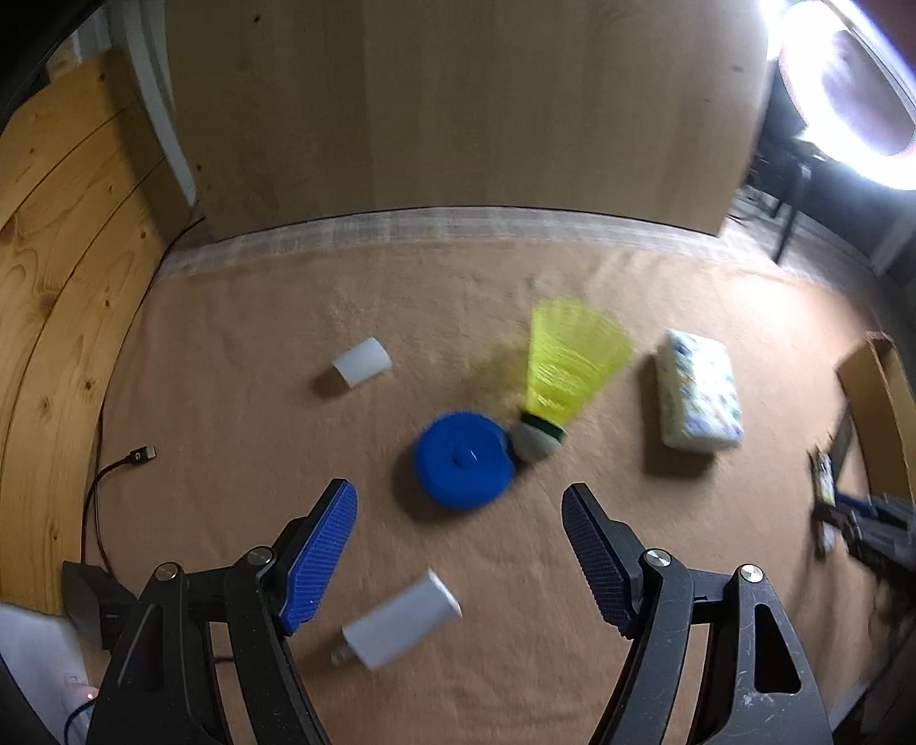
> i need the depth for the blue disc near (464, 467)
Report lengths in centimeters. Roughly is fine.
approx. 18 cm
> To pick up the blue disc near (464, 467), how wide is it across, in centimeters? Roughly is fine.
approx. 5 cm
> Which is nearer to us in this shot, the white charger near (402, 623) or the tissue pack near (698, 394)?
the white charger
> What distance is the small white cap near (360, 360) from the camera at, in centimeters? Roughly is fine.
approx. 20 cm
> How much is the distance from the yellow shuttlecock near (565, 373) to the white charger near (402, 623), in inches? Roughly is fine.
approx. 6 in
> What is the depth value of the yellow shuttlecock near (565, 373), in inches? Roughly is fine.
approx. 7 in
